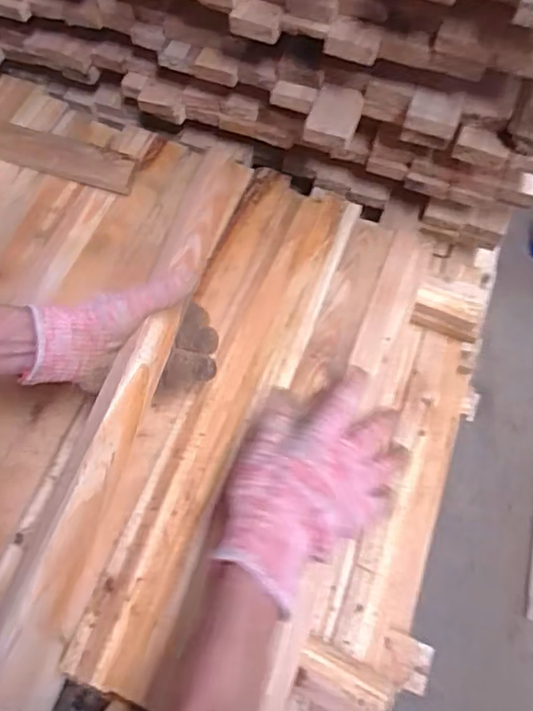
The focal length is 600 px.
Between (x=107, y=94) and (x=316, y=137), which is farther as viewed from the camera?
(x=107, y=94)

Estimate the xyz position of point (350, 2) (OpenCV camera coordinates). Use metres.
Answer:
(0.068, -0.289, 0.456)

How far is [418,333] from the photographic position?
0.68 meters

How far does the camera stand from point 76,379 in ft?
1.59

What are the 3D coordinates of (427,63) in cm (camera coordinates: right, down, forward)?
(13.0, -23.9, 46.7)

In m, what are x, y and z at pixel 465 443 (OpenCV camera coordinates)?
(0.670, 0.277, 2.194)

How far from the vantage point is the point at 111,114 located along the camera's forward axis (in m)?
0.70

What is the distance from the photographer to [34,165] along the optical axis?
632mm

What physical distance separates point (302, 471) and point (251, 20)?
0.37 metres

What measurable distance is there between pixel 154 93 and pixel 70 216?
0.542ft

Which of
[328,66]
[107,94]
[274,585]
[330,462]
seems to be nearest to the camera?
[274,585]

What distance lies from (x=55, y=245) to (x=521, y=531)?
1870 mm

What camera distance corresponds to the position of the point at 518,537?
2.05 m

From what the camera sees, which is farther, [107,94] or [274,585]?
[107,94]

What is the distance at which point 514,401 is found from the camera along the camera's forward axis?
2224mm

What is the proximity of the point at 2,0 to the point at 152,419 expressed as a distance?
1.548ft

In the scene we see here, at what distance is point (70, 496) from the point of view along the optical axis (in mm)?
456

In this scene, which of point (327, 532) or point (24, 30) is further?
point (24, 30)

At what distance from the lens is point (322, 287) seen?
60.7 centimetres

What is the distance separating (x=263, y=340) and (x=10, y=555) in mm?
287

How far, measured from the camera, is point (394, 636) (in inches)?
24.44

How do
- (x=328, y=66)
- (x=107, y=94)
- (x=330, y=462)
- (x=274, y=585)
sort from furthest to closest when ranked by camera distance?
(x=107, y=94), (x=328, y=66), (x=330, y=462), (x=274, y=585)

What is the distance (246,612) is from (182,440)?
0.601 ft
